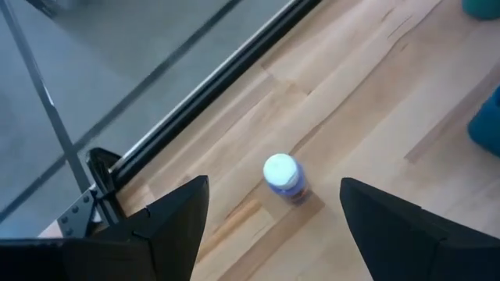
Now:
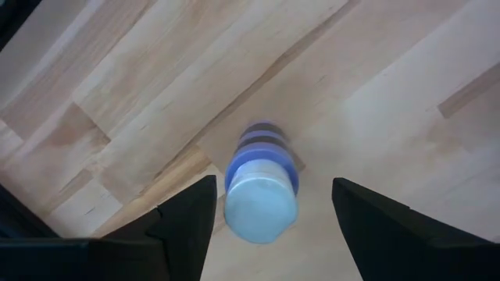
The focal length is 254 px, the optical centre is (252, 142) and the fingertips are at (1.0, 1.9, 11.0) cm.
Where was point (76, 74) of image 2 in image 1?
[192, 158]
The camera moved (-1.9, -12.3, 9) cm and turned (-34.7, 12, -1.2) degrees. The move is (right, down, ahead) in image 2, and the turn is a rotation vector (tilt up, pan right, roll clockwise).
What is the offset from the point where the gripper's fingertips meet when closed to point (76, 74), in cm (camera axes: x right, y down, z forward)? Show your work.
In image 1: (192, 158)
Lens distortion: small
Corrected for the turn = (192, 158) rotated by (34.7, -12, 1.2) degrees = (115, -21)
Parallax in y = -21 - 74 = -95 px
Pixels from centre = -21 - 142 = -163 px
Depth = (focal length * move down - pixels from centre * move ahead) / parallax = (254 * (-12.3) - (-163) * 9) / (-95) = (-3124.2 - (-1467)) / (-95) = -1657.2 / (-95) = 17.4 cm
Right of the camera = (x - centre x) * depth / focal length = (76 - 252) * 17.4 / 254 = -12.1 cm
Down from the camera = (y - centre y) * depth / focal length = (74 - 142) * 17.4 / 254 = -4.7 cm
Offset = (right, down, depth) - fingertips = (-12.1, -4.7, 17.4) - (1.0, 1.9, 11.0) = (-13.1, -6.6, 6.4) cm
Would the fingertips close on that exact spot? no
